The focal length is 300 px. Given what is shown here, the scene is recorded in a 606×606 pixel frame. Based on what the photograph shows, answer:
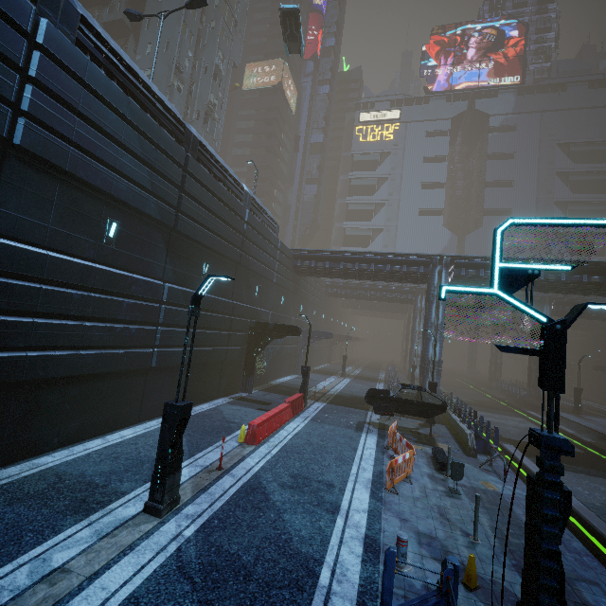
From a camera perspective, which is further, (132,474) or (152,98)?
(152,98)

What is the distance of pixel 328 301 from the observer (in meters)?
45.8

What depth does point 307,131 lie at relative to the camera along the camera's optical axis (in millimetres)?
68000

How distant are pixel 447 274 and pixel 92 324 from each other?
23975 millimetres

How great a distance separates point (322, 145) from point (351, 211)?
16.5 m

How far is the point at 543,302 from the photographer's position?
116 feet

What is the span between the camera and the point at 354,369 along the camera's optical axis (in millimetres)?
44938

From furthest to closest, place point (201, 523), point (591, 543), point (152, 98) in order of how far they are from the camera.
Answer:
point (152, 98)
point (591, 543)
point (201, 523)

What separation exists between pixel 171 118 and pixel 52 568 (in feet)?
48.8

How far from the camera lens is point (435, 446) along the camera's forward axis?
12984mm

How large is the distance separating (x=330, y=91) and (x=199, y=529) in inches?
3343

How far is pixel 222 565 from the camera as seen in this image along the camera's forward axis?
572 centimetres

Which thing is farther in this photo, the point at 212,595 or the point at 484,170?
the point at 484,170

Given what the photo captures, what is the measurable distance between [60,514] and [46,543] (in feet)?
2.99

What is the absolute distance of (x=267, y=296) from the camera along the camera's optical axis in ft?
79.2

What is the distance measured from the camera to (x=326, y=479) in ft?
31.7

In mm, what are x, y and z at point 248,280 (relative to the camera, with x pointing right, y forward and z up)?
(-3731, 20766, 1525)

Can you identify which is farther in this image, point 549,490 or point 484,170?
point 484,170

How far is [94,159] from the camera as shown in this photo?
968 centimetres

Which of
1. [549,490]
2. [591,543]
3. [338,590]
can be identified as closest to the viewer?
[549,490]

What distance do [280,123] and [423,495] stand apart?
217 ft

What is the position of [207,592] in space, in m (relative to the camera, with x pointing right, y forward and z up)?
(-1.61, 5.12, -4.89)

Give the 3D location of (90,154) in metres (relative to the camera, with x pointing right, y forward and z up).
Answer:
(-6.64, 9.46, 4.63)
